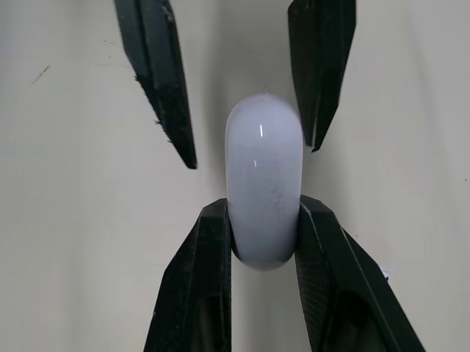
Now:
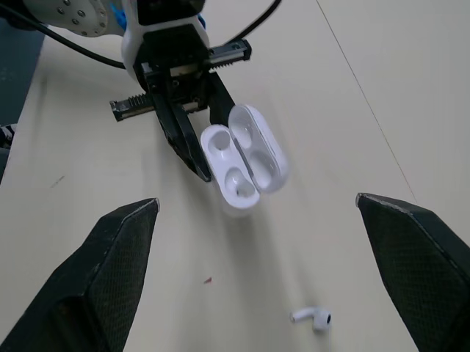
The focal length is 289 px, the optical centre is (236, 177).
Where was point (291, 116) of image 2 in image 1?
out of view
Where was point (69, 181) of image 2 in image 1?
[46, 67]
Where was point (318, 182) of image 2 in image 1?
[401, 89]
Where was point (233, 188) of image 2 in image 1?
moved
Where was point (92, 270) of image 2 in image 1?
on the gripper
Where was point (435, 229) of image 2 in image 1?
on the gripper
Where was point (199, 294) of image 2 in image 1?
hidden
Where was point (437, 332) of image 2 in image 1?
on the gripper
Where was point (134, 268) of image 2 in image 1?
on the gripper
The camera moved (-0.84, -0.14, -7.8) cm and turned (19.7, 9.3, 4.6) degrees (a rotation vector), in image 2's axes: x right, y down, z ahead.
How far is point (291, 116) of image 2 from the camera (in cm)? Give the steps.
In image 1: out of view, so can't triangulate
Depth ≈ 33.6 cm
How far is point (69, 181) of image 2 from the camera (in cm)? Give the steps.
In image 1: (46, 67)
Lens distortion: small
Without the rotation = (46, 67) rotated by (-19.7, -9.3, -4.6) degrees = (-19, 182)
Shift in x = -19 − 69 = -88 px
Pixels from centre = -19 − 236 = -255 px
Depth = (focal length × move right − pixels from centre × move ahead) / shift = (289 × (-0.84) − (-255) × (-7.8)) / (-88) = (-242.76 − 1989) / (-88) = -2231.76 / (-88) = 25.4 cm
